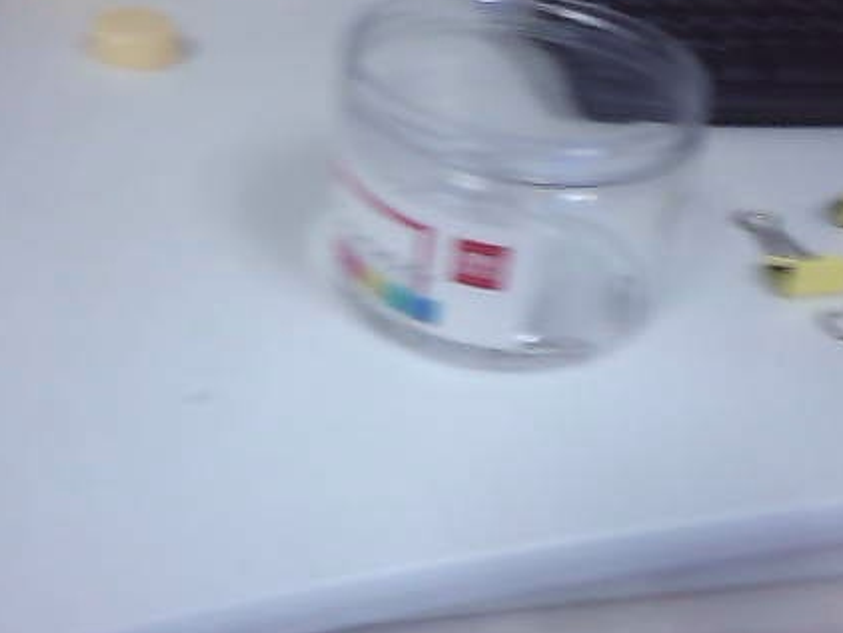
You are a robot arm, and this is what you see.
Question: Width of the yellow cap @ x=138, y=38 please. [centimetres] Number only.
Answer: 3.3

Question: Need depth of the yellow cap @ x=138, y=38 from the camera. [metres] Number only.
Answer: 0.353

